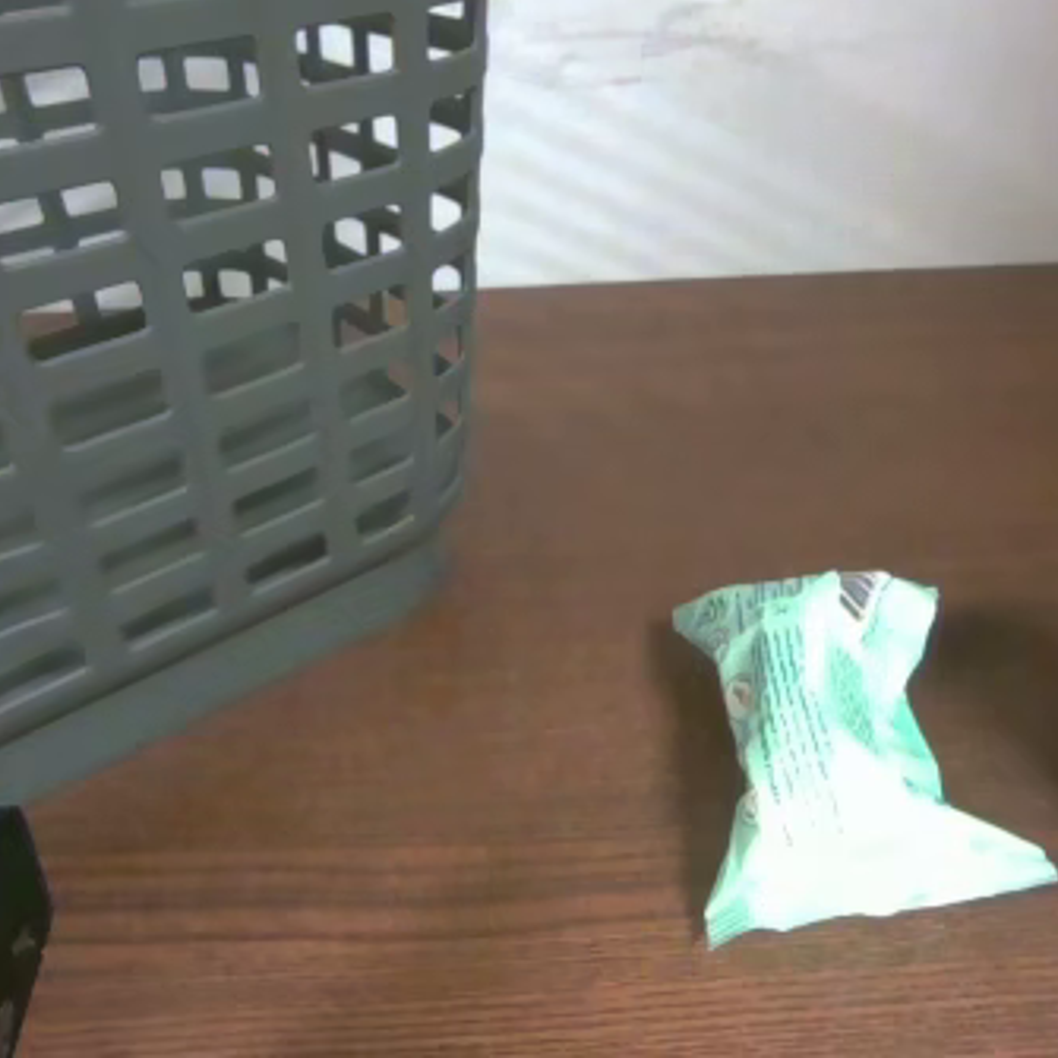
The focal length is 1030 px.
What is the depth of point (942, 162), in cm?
58.8
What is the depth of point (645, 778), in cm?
29.9
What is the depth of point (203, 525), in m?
0.27
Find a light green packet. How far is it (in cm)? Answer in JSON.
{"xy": [854, 847], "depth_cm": 24.5}
